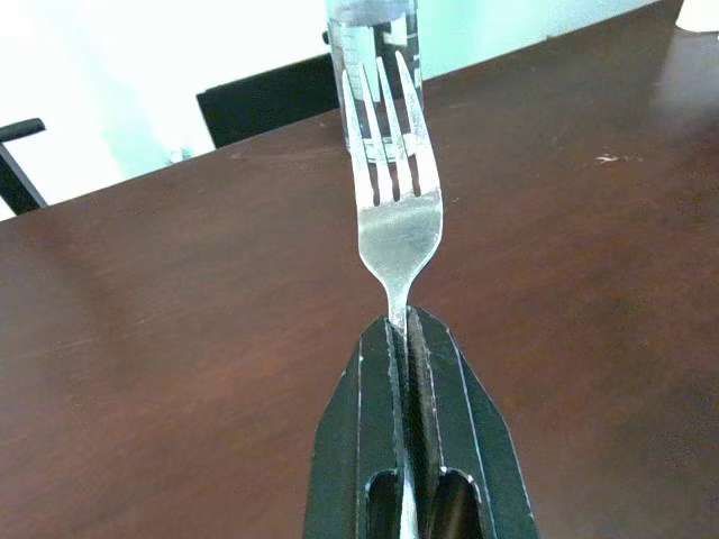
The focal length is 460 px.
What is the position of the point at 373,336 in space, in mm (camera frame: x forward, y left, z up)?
(93, -2, -14)

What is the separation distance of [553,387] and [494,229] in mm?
123

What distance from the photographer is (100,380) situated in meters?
0.277

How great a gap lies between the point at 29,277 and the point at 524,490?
41.3 cm

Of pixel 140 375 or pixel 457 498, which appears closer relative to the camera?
pixel 457 498

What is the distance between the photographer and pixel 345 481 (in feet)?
0.221

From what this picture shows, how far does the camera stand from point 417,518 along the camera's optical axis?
0.073m

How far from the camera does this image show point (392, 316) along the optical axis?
112 mm

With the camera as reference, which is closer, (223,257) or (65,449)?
(65,449)

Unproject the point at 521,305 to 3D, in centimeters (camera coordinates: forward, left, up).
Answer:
(26.4, -9.1, -2.2)

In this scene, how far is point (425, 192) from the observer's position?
0.137 m

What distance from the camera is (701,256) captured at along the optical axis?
26.9 cm

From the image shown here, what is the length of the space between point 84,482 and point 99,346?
0.094 metres

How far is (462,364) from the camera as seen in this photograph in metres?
0.085

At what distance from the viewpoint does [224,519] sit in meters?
0.203

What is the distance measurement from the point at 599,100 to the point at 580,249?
0.217m

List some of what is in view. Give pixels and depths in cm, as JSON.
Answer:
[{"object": "fork", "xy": [396, 215], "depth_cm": 13.4}]
